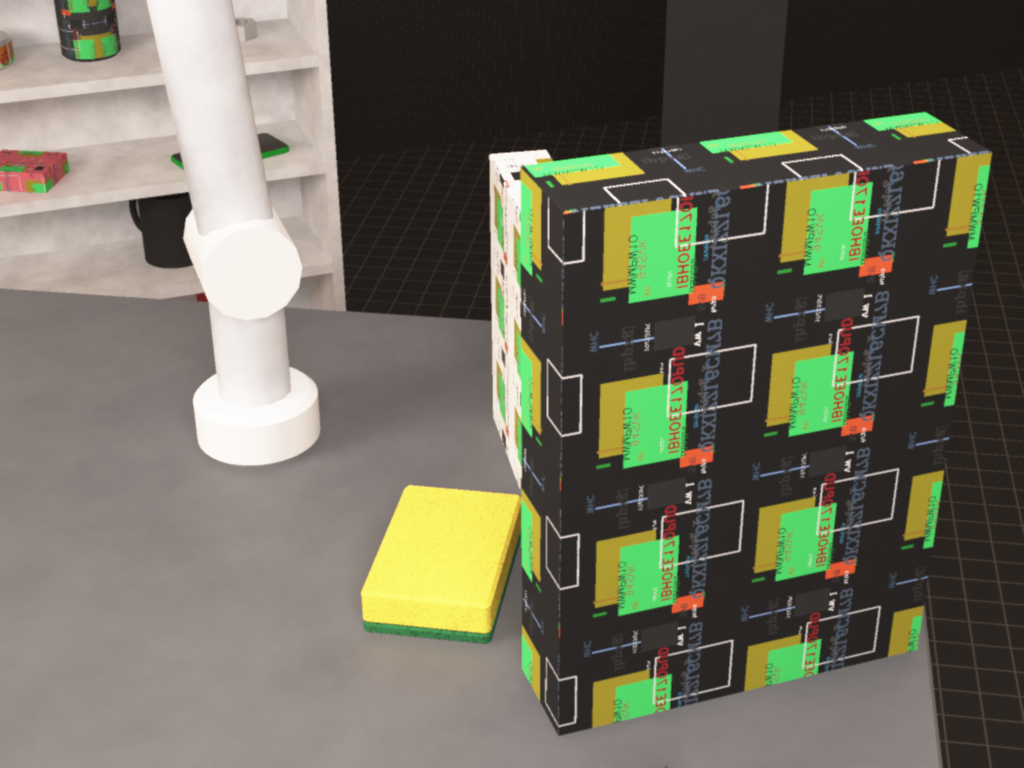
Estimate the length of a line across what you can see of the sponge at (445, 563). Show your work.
Real size ≈ 7.2 cm
Edges: (376, 556), (511, 570)
Size in pixels = √((511 - 376)² + (570 - 556)²) = 136 px
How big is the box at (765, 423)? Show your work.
Real size ≈ 20.2 cm
Edges: (521, 424), (950, 423)
Size in pixels = √((950 - 521)² + (424 - 423)²) = 429 px
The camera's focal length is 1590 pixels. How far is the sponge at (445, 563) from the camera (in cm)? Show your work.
Depth = focal length · real size / size in pixels = 1590 · 7.2 / 136 = 84.2 cm
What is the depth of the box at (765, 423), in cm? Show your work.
Depth = focal length · real size / size in pixels = 1590 · 20.2 / 429 = 74.9 cm
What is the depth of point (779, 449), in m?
0.719
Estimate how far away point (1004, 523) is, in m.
2.147
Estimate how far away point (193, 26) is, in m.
0.843
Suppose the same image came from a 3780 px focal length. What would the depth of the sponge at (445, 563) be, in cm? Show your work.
Depth = focal length · real size / size in pixels = 3780 · 7.2 / 136 = 200.1 cm
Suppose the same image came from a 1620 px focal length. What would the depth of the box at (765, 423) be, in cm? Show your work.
Depth = focal length · real size / size in pixels = 1620 · 20.2 / 429 = 76.3 cm
